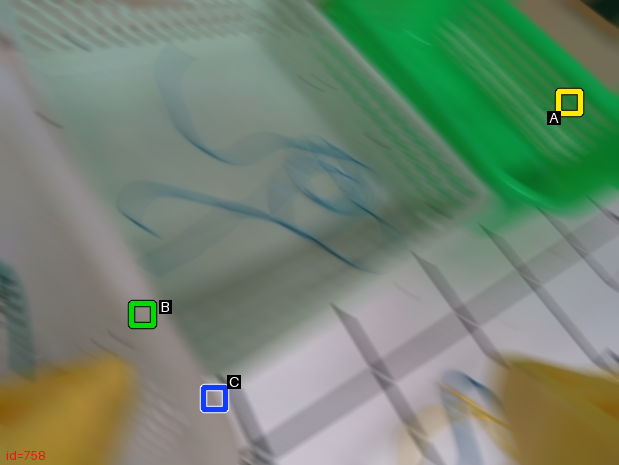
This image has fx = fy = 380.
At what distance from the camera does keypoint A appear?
44.6 centimeters or so.
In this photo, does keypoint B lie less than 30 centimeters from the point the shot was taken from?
yes
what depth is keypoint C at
Estimated at 14.4 centimeters.
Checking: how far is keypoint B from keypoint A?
51.1 centimeters
